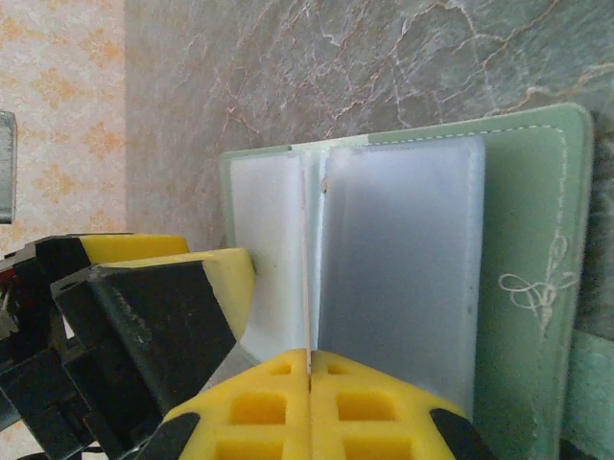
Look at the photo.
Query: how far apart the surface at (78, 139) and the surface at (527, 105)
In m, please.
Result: About 0.653 m
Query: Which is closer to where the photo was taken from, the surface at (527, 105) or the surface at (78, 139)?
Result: The surface at (527, 105)
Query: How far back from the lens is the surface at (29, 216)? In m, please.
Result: About 0.550 m
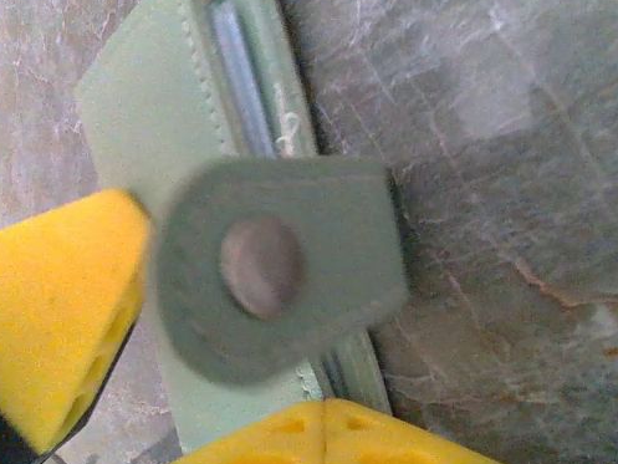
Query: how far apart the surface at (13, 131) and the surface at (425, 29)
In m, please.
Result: About 0.257 m
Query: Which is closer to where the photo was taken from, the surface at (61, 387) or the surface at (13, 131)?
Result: The surface at (61, 387)
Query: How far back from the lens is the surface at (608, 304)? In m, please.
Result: About 0.059 m
